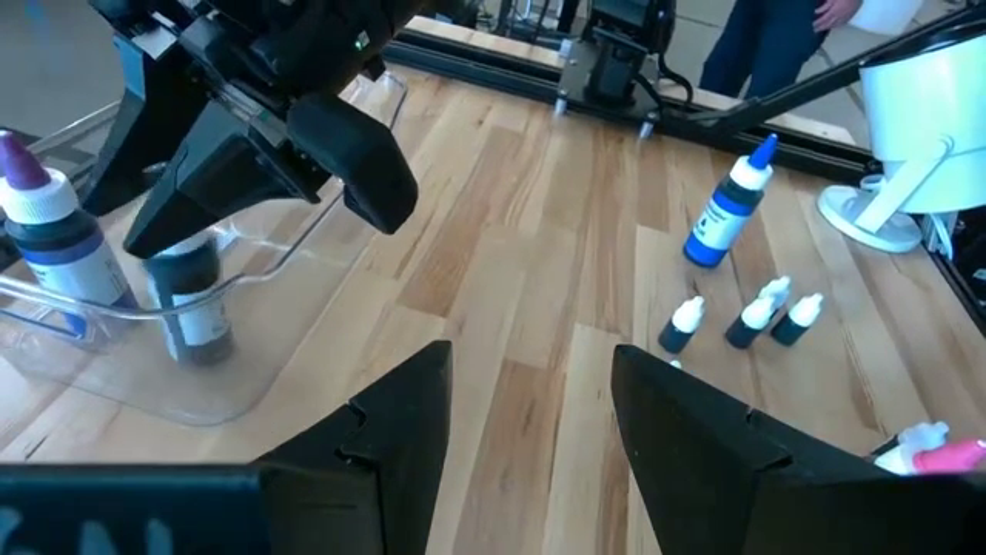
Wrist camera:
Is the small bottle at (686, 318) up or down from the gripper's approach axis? Down
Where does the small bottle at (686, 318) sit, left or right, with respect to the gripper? Right
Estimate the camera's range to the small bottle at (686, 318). Approx. 34.3 centimetres
